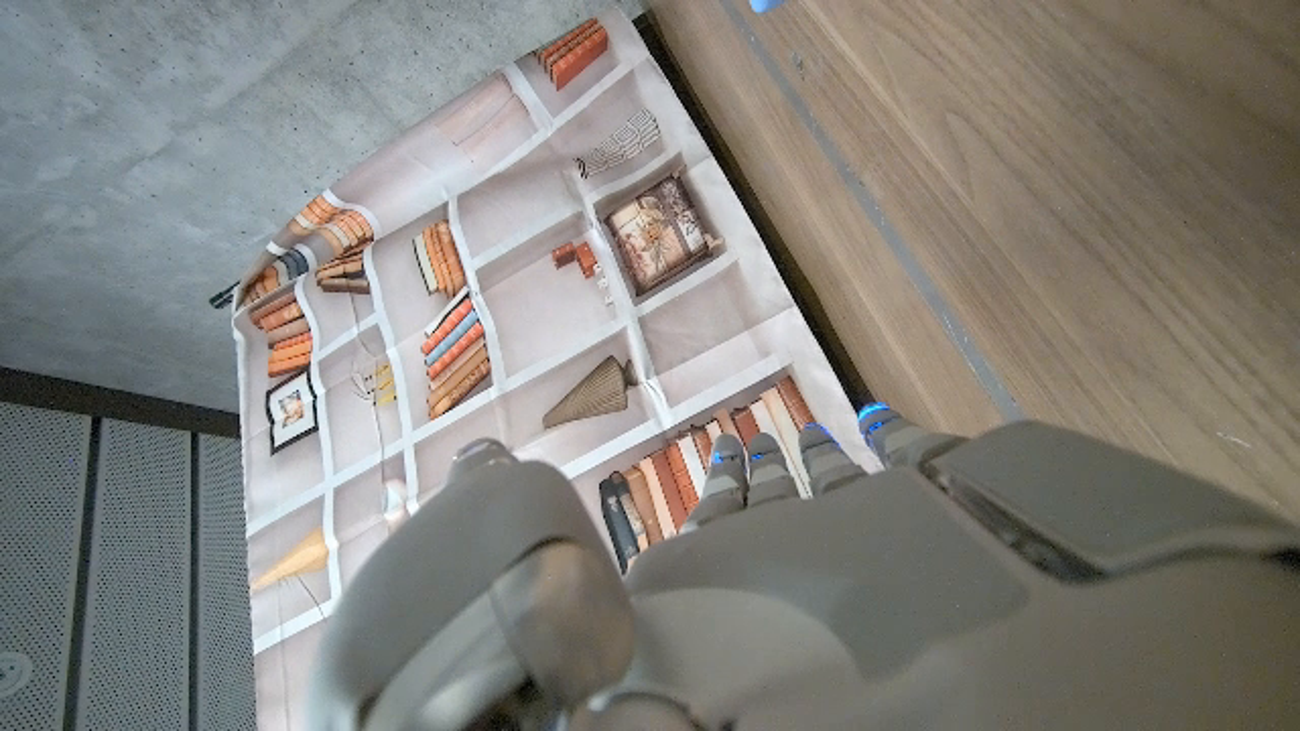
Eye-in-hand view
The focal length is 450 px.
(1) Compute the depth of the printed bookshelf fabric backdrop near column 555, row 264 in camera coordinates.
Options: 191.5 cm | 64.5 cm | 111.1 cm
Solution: 64.5 cm
